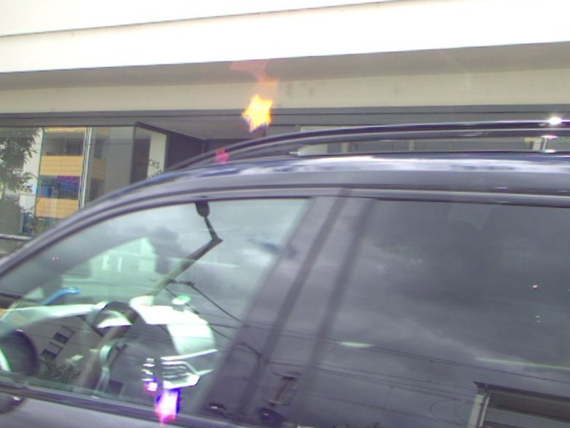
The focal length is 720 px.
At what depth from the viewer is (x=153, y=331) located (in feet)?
7.16

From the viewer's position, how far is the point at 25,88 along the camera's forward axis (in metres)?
10.5

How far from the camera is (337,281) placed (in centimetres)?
147

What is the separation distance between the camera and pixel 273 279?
150 cm

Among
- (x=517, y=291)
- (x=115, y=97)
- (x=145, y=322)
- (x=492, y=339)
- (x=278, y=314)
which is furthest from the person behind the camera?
(x=115, y=97)

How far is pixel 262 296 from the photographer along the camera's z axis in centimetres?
148

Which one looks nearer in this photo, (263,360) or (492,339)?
(492,339)

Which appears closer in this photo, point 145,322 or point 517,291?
point 517,291

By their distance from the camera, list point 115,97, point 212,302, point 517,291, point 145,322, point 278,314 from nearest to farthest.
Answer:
point 517,291 < point 278,314 < point 145,322 < point 212,302 < point 115,97

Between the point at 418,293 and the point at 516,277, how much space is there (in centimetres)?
18

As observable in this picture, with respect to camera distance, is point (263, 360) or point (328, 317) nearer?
point (328, 317)

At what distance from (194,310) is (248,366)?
1.15 feet

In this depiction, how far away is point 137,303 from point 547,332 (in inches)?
46.9

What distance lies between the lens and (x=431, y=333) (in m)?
1.39

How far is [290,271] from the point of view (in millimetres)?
1550

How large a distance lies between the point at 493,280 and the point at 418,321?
153mm

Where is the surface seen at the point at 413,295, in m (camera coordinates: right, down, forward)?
(0.27, 0.17, 1.61)

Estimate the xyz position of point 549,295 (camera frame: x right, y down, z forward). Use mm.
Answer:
(426, 132, 1243)

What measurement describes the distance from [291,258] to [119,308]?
0.75 metres

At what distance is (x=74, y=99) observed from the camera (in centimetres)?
1026

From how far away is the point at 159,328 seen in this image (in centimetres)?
223

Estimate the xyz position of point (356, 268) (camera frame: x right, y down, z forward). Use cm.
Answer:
(14, 11, 144)

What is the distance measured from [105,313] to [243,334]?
1145mm
